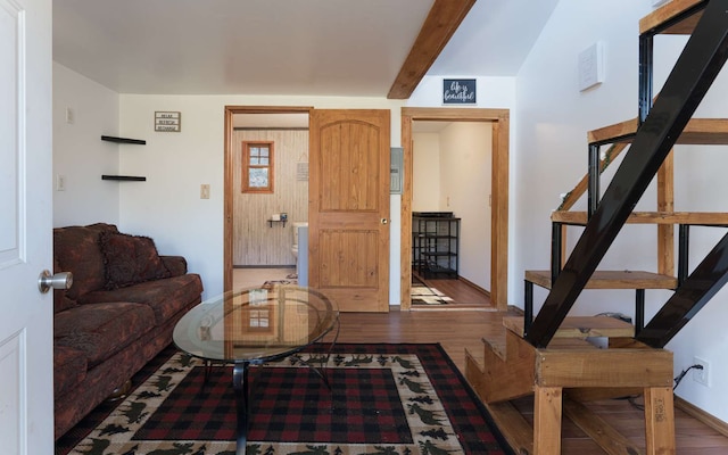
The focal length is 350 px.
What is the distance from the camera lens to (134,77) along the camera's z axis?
3227 mm

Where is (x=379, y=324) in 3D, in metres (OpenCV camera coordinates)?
(0.14, 0.90, 3.29)

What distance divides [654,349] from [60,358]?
2367 millimetres

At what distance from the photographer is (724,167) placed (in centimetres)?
173

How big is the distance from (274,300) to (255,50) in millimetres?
1883

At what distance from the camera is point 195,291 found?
3029mm

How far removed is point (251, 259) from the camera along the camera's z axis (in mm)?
6430

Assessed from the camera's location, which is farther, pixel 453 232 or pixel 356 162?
pixel 453 232

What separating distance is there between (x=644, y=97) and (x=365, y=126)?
294 cm

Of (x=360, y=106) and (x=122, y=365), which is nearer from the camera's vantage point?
(x=122, y=365)

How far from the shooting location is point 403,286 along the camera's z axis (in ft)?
12.3

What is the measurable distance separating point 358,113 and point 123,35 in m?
2.02

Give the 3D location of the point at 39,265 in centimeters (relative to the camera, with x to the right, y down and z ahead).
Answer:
(-80, 9, 87)

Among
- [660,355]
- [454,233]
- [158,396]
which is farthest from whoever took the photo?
[454,233]

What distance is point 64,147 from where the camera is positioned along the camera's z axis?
9.48 feet

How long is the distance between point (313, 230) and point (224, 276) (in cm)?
105

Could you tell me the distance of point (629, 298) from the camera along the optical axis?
225cm

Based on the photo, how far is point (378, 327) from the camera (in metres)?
3.22

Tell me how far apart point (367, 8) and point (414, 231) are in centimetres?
430

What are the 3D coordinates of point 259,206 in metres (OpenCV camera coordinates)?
(-1.88, -0.38, 6.41)

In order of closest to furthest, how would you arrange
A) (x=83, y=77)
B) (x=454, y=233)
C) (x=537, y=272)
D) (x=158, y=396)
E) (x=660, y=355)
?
(x=660, y=355)
(x=537, y=272)
(x=158, y=396)
(x=83, y=77)
(x=454, y=233)

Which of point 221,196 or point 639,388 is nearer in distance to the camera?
point 639,388

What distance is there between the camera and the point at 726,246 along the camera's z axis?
43.4 inches
